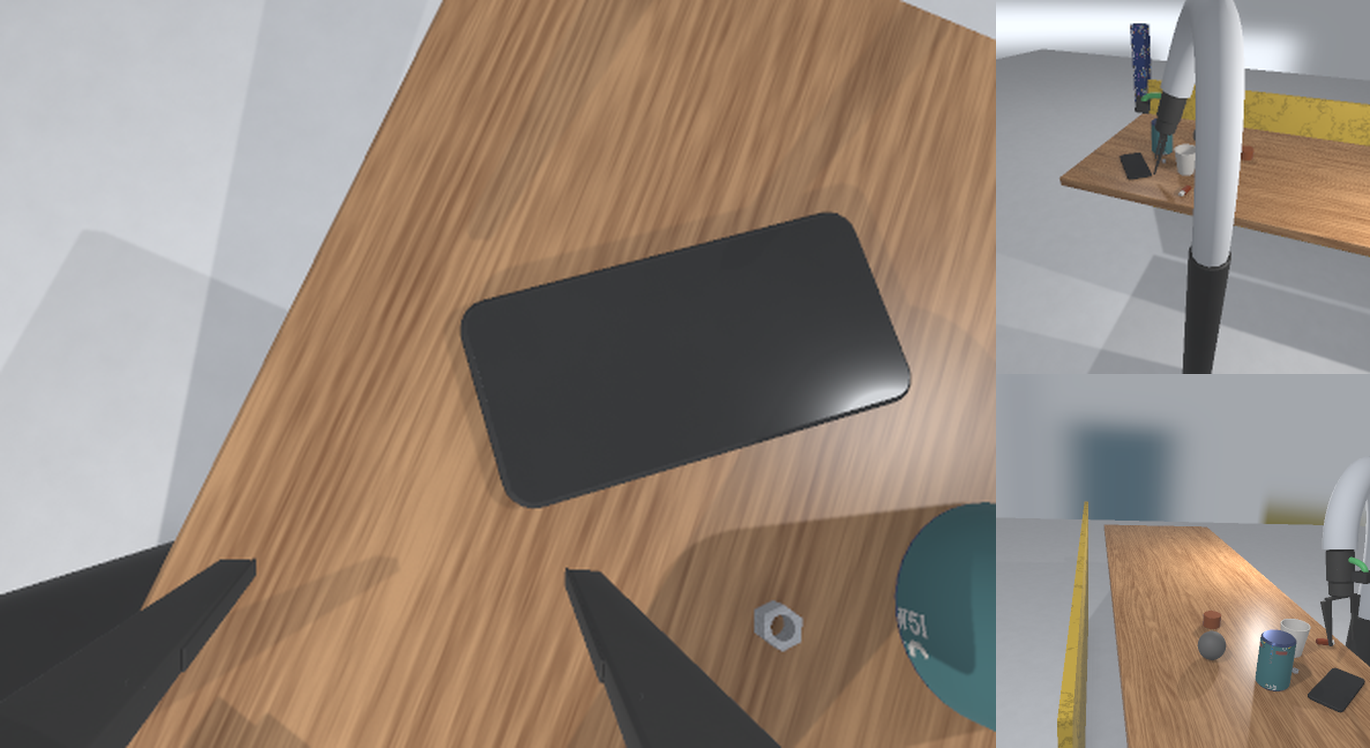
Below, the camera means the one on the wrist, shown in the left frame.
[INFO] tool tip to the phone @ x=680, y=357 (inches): 4.8
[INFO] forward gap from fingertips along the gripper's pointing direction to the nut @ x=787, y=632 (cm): 4.9
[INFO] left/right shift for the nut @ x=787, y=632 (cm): 12.3 right
